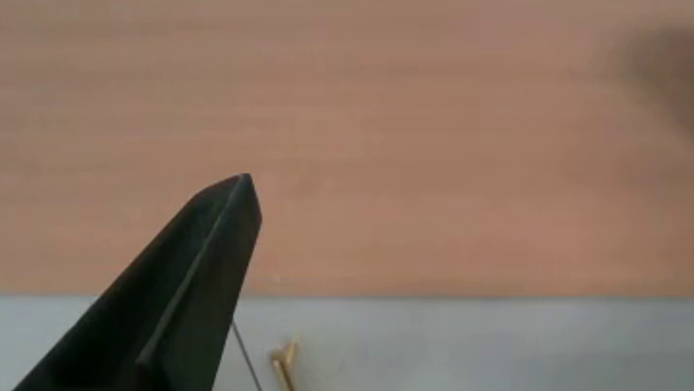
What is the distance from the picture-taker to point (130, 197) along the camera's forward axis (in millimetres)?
503

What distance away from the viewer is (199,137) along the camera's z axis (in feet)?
1.819

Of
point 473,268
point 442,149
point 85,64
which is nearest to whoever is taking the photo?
point 473,268

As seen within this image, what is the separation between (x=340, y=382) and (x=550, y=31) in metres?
0.413

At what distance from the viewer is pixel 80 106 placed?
615 mm

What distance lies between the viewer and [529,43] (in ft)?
2.048

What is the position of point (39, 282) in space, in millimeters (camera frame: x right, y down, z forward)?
(-200, 58, 447)

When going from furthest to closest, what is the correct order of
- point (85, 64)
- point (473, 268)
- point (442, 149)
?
point (85, 64), point (442, 149), point (473, 268)

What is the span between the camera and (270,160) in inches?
20.30

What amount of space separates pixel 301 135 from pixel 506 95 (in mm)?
184

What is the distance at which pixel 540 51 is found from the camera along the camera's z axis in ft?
2.005

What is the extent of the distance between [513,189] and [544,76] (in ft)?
0.558

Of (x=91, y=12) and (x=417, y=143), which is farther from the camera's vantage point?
(x=91, y=12)

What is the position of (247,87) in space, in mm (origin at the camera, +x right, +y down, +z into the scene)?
(-89, -99, 609)

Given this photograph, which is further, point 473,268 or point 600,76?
point 600,76

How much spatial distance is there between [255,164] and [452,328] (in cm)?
20.4

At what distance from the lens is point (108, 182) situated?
52.1 centimetres

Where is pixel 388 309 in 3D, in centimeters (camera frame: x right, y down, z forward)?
(2.8, 7.4, 41.0)

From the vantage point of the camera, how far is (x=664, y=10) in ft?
2.152

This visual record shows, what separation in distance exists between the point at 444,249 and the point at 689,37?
1.292ft

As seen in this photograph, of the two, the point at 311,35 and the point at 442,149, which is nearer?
the point at 442,149

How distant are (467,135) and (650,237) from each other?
0.174 metres

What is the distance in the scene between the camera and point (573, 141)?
0.491 meters
